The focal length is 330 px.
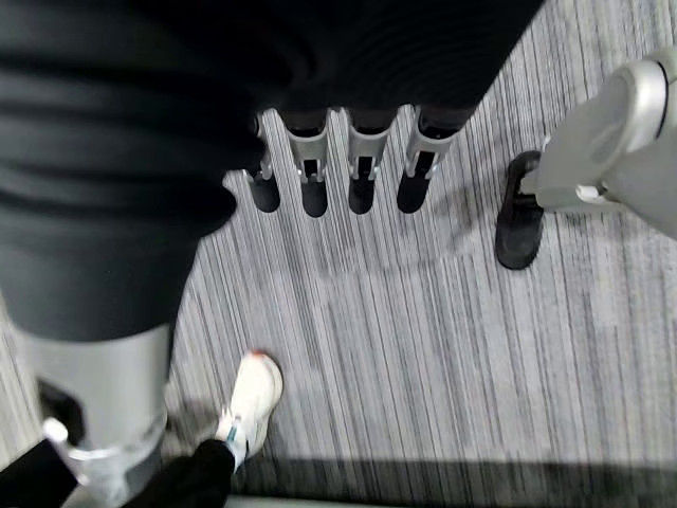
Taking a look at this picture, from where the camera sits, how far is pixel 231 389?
741mm

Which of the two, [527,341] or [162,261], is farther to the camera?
[527,341]

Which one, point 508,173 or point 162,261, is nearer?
point 162,261

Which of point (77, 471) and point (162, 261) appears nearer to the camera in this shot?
point (162, 261)

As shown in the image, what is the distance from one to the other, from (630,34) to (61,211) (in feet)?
2.326

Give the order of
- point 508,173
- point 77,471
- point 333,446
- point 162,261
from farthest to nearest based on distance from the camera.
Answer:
point 333,446 → point 508,173 → point 77,471 → point 162,261

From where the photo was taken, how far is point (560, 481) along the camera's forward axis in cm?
60.1

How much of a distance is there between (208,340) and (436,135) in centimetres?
70.5

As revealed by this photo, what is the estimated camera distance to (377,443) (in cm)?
67.7

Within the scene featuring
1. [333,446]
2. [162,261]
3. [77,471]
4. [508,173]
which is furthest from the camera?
[333,446]

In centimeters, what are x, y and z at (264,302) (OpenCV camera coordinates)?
(-11.8, 6.5, 68.1)

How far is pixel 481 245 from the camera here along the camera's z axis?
564 mm

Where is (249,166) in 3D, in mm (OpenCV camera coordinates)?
(-14, -20, 66)

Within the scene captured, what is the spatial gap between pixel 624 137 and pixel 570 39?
363mm

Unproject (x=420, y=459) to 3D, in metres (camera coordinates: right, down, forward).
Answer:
(0.193, 0.373, 0.660)

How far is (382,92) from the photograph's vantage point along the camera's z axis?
74 mm

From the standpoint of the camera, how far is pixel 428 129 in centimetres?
11.8

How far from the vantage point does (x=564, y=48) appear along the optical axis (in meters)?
0.486

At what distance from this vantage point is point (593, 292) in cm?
53.4

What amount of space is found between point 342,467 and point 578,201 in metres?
0.649

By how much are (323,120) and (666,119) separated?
255 millimetres

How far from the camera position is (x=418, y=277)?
598 mm

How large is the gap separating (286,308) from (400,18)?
63.0 centimetres
